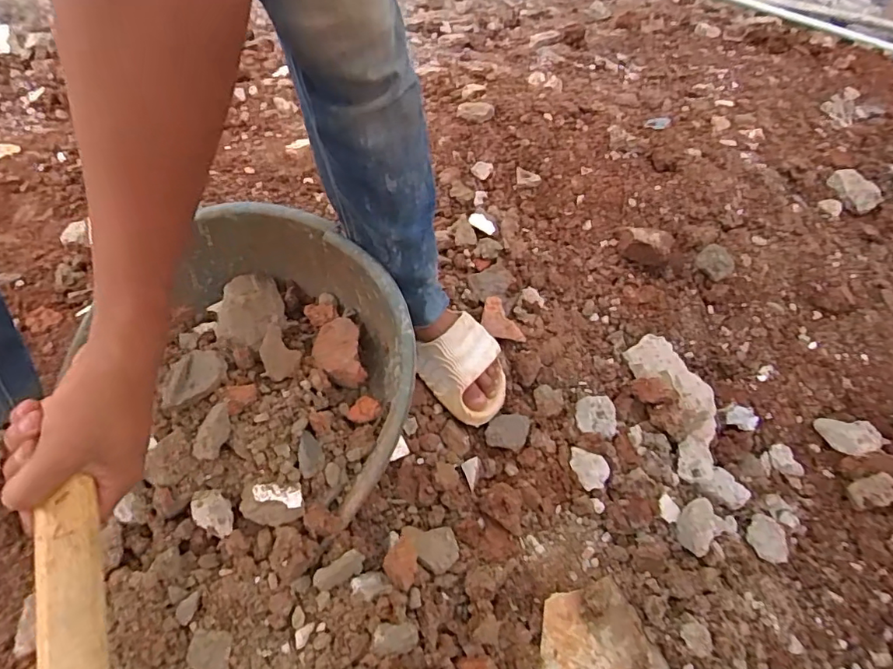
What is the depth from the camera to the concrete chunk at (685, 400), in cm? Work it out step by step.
Edges: (645, 335), (711, 477)
Real size across the line of sight ≈ 25.2 cm
Size in the image = √((711 - 645)² + (477 - 335)²) = 157 px
Focal length ≈ 520 px
Distance = focal length · real size / size in the image = 520 · 25.2 / 157 = 83.5 cm
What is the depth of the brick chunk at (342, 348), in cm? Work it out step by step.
Edges: (341, 317), (341, 386)
Real size across the line of sight ≈ 9.3 cm
Size in the image = 386 - 317 = 69 px
Distance = focal length · real size / size in the image = 520 · 9.3 / 69 = 70.1 cm
